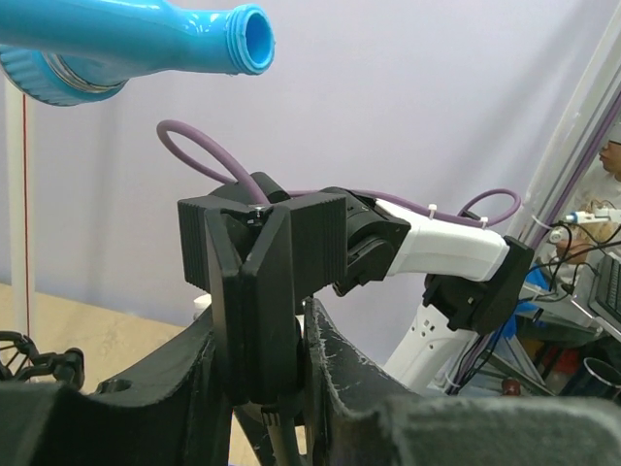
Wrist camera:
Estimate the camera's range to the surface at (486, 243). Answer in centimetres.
44.6 cm
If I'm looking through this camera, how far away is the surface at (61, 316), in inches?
31.2 in
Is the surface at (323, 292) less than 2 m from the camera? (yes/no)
yes
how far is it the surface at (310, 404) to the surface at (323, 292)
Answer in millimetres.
841 mm
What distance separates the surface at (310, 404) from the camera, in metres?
0.033 m
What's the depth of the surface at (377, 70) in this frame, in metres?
0.693 m
